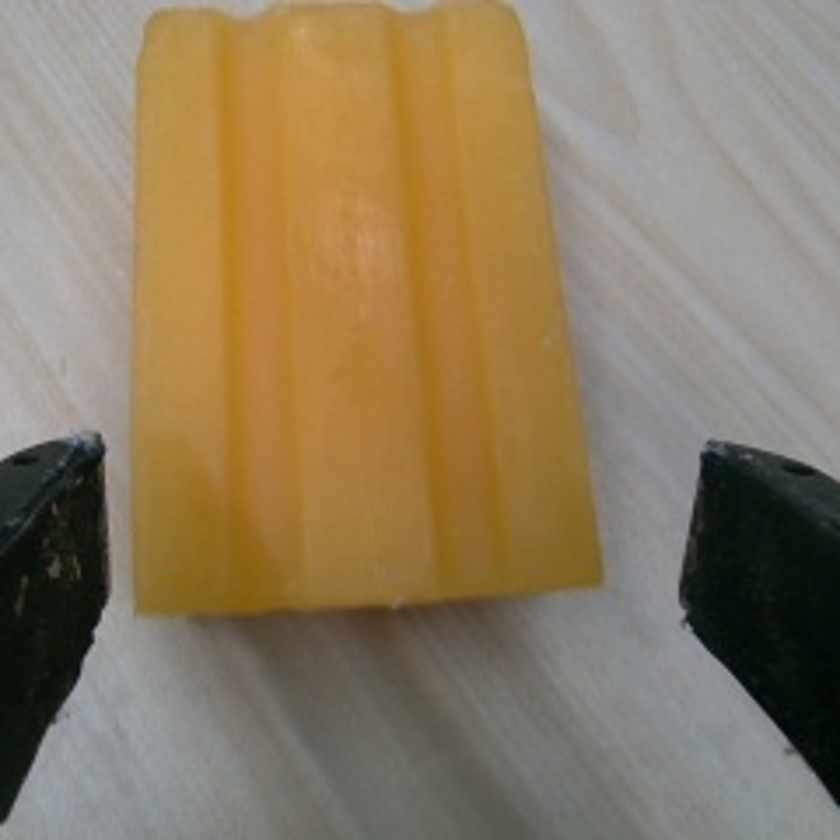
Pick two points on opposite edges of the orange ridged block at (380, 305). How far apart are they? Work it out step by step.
True size ≈ 7.1 cm
Edges: (133, 314), (560, 300)
Size in pixels = √((560 - 133)² + (314 - 300)²) = 427 px
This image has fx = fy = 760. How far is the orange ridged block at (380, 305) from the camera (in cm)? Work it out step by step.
Depth = focal length · true size / size in pixels = 760 · 7.1 / 427 = 12.6 cm
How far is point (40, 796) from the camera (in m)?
0.137
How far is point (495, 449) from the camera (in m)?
0.123
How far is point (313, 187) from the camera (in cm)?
13.0
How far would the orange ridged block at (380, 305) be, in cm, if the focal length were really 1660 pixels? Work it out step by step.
Depth = focal length · true size / size in pixels = 1660 · 7.1 / 427 = 27.6 cm
